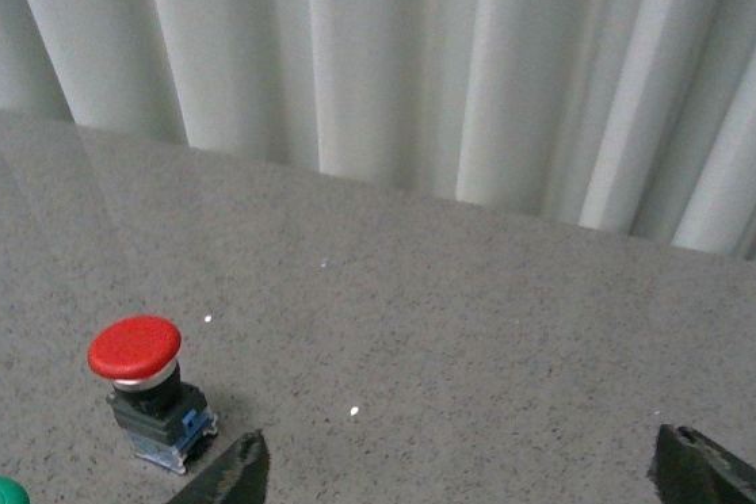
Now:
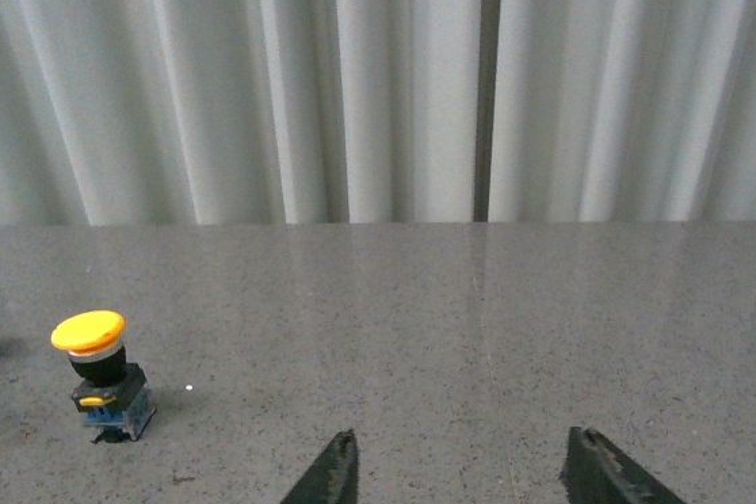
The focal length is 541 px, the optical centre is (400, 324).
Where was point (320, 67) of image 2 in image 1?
out of view
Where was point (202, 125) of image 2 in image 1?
[507, 66]
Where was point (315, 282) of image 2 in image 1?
[660, 381]
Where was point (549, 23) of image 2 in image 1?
out of view
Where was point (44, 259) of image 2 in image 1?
[268, 229]
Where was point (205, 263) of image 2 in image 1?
[481, 290]
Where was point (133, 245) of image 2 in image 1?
[379, 228]
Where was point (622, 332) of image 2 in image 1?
out of view
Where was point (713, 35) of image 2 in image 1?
out of view
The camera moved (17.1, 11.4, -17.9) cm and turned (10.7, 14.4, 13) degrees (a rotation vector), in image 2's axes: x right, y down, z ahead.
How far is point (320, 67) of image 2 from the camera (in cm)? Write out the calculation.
Same point in image 1: out of view, so can't triangulate
Depth by eye ≈ 62.9 cm
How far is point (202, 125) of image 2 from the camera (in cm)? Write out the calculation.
Same point in image 1: (507, 66)
Lens distortion: small
With the camera's turn undone = (507, 66) rotated by (-10.7, -14.4, -13) degrees = (323, 181)
Shift in x = 323 - 202 = 121 px
Pixels from centre = 323 - 400 = -77 px
Depth = (focal length · move right - pixels from centre · move ahead) / shift = (541 · 17.1 - (-77) · (-17.9)) / 121 = (9251.1 - 1378.3) / 121 = 7872.8 / 121 = 65.1 cm
